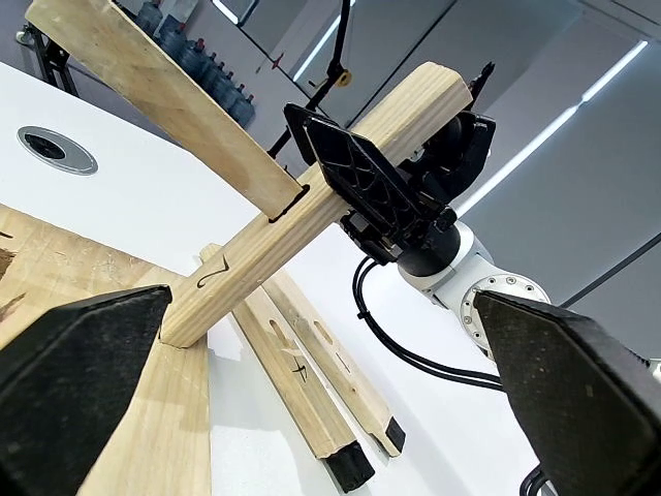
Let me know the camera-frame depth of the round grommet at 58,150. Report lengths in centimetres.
26.4 centimetres.
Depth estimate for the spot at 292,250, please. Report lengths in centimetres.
19.1 centimetres.
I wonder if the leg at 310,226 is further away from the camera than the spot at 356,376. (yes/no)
No.
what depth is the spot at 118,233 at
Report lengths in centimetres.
24.6 centimetres.
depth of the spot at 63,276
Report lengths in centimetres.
16.7 centimetres.
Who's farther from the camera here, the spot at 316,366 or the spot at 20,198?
The spot at 316,366.
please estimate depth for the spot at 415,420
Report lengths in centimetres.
35.8 centimetres.
